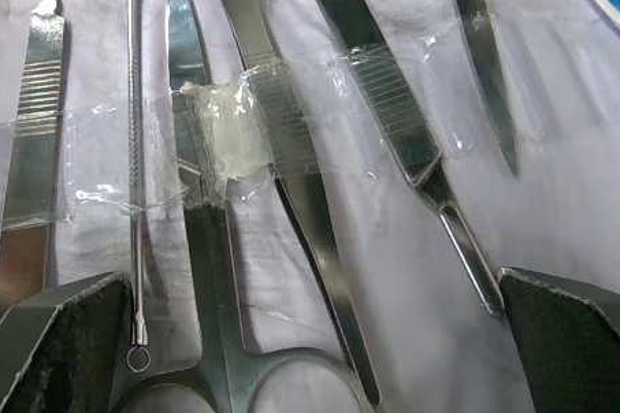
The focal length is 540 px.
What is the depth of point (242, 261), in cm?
10.7
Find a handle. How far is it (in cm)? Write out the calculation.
Pixel: (459, 233)
Edge pixels: (446, 206), (500, 315)
Size in pixels = √((500 − 446)² + (315 − 206)²) = 122 px
Real size ≈ 2.5 cm
Depth = focal length × real size / size in pixels = 540 × 2.5 / 122 = 11.1 cm
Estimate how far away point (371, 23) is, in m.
0.14
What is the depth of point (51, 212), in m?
0.11
